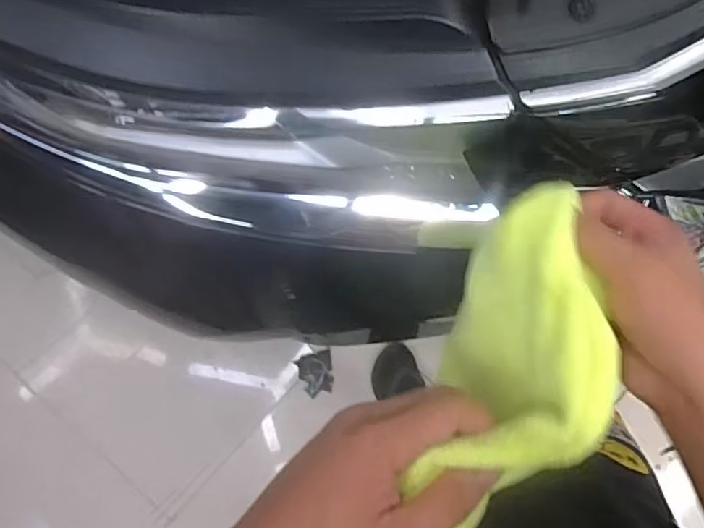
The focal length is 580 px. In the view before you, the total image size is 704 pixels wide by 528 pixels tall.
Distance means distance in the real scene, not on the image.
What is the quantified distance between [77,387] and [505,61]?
1.433m

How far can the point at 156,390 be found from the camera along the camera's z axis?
1510 millimetres

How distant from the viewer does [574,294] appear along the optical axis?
28.1 cm

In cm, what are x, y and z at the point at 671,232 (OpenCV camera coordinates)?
(18.8, -1.8, 31.3)

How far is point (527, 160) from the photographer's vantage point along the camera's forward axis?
405mm

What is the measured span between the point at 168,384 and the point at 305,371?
1.135 feet

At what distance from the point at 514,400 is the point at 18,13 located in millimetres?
354

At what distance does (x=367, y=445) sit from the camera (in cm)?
27.0

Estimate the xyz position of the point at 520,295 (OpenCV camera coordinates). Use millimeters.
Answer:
(94, 17, 308)

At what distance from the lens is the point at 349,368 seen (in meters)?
1.384

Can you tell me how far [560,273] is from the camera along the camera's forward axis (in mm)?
288

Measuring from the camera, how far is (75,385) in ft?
5.001

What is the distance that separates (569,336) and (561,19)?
206mm

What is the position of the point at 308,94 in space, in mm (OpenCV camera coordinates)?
(-25, -111, 383)

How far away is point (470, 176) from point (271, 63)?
0.499 feet

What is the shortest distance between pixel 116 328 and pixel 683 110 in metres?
1.398

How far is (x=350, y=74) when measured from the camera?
1.240ft

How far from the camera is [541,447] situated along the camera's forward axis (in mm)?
266
